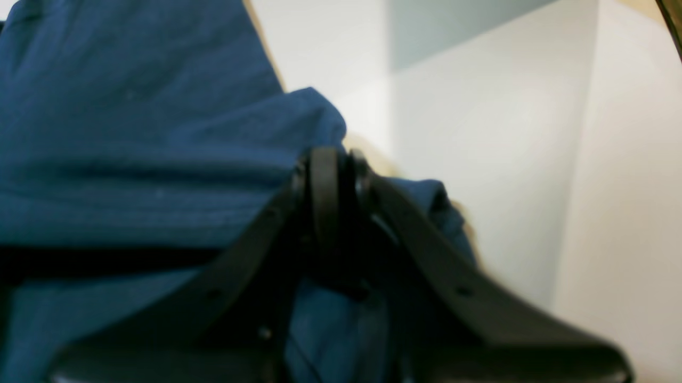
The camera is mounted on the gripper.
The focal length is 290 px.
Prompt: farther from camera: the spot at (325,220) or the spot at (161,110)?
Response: The spot at (161,110) is the farther one.

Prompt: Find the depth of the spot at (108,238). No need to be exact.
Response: Estimated at 0.11 m.

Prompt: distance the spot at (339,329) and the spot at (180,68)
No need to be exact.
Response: Around 0.14 m.

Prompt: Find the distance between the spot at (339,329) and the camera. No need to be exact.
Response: 0.12 m or so.

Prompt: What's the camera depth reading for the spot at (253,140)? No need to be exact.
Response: 0.13 m from the camera.

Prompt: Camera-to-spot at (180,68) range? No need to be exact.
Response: It's roughly 0.14 m from the lens.

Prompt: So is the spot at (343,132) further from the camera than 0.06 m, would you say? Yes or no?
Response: Yes

